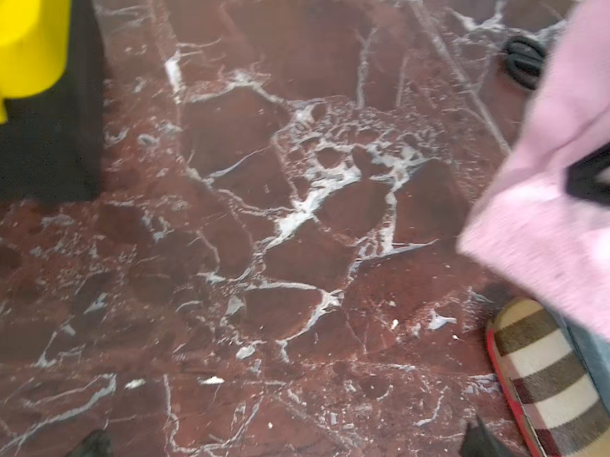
How much greater is the camera distance to pixel column 132, row 296 than to pixel column 548, row 215?
1. 1.9 in 2. 4.1 in
=> 1.
Please tell me the depth of pixel column 59, row 170 as seen from the camera.
1. 3.0 in 2. 1.8 in 3. 8.8 in 4. 5.1 in
=> 3.
Pixel column 270, row 366 is how far from pixel column 174, row 288?
1. 2.1 in 2. 8.8 in 3. 3.4 in 4. 5.5 in
=> 3.
How far off is pixel column 33, row 378 from pixel column 548, row 215?
1. 12.5 in 2. 24.3 in
=> 1.
Quick one: depth of pixel column 270, row 366?
1. 15.4 in 2. 10.4 in
=> 2.
